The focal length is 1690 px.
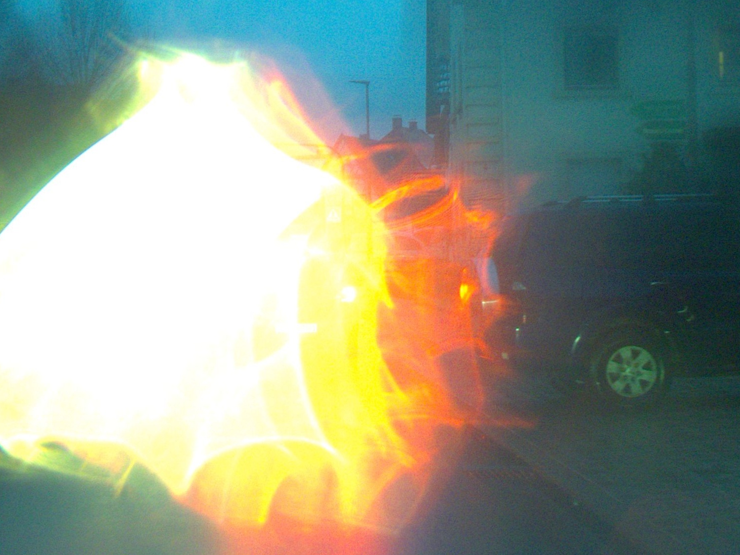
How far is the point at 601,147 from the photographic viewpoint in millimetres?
34064

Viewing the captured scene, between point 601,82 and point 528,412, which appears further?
point 601,82

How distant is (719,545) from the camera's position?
8535 millimetres

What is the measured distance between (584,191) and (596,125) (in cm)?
133

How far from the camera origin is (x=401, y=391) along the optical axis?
2126cm

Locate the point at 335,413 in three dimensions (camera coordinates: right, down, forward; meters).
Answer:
(-0.43, 1.69, 21.20)

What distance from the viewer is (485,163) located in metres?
34.0

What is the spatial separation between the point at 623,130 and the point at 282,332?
48.3 ft

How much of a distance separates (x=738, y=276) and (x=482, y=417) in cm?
254

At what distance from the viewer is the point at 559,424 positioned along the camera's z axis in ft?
48.1

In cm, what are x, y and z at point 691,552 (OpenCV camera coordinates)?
(160, 136, 843)

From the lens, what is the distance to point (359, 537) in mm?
8874

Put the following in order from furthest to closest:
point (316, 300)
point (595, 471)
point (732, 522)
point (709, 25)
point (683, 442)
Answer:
1. point (709, 25)
2. point (316, 300)
3. point (683, 442)
4. point (595, 471)
5. point (732, 522)

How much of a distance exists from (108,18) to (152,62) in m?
2.73

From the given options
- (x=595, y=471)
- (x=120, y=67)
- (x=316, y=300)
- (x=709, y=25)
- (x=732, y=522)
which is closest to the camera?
(x=732, y=522)

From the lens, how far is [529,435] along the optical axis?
44.4 feet

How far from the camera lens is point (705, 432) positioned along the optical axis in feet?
43.7

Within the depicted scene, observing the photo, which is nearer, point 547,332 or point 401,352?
point 547,332

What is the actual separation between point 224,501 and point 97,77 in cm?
5560

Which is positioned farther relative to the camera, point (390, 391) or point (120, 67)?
point (120, 67)

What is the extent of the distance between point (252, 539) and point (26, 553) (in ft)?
3.90

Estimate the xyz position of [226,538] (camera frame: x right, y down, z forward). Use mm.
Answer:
(-754, 1362, 8892)

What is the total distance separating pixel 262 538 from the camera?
8840 mm
